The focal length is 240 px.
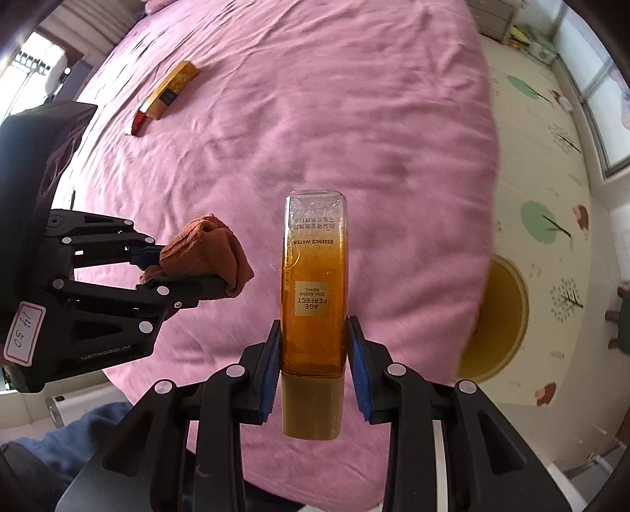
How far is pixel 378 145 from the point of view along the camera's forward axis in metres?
0.224

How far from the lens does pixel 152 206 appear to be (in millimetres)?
282

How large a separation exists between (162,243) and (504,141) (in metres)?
1.101

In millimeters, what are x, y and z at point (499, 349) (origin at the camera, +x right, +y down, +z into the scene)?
(440, 202, 420)

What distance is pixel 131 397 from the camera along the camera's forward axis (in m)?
0.251

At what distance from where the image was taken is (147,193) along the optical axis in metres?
0.288

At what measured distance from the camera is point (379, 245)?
0.215 m

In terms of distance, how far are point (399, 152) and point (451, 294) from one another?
0.495 ft

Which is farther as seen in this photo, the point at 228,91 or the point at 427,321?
the point at 228,91

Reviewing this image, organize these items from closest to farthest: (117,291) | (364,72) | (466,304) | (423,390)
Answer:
(423,390), (117,291), (466,304), (364,72)

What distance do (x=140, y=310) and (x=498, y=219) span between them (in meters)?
0.909

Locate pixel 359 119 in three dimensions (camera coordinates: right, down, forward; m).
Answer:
(0.050, -0.159, 0.230)

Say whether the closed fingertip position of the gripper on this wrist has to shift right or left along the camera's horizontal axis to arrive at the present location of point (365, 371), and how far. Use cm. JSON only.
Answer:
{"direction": "right", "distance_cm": 1.7}

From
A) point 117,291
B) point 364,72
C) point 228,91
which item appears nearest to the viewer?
point 117,291

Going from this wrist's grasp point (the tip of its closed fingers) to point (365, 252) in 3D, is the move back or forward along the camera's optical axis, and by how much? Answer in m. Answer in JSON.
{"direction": "forward", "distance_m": 0.088}

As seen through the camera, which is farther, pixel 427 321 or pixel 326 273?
pixel 427 321

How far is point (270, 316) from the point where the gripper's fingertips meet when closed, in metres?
0.107

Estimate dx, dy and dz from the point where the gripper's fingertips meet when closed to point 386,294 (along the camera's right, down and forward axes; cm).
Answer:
(6.5, -0.9, 8.2)

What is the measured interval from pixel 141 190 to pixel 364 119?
33.3 centimetres

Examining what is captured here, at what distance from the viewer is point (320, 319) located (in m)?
0.101

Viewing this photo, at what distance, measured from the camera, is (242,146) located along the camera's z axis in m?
0.258

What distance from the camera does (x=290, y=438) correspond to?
0.667 feet

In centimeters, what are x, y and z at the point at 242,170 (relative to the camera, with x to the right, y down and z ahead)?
(-8.1, -10.7, 25.3)

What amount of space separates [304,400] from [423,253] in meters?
0.169

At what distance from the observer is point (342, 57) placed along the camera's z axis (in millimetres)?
241

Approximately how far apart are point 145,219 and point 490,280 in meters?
0.734
